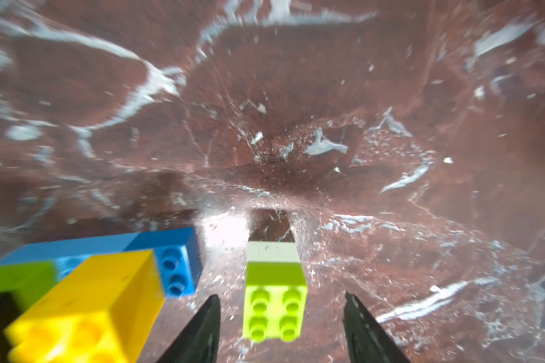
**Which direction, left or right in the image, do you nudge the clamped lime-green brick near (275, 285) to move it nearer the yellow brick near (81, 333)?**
Left

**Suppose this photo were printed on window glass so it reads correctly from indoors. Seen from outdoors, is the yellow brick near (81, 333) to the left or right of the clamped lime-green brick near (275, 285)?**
Right

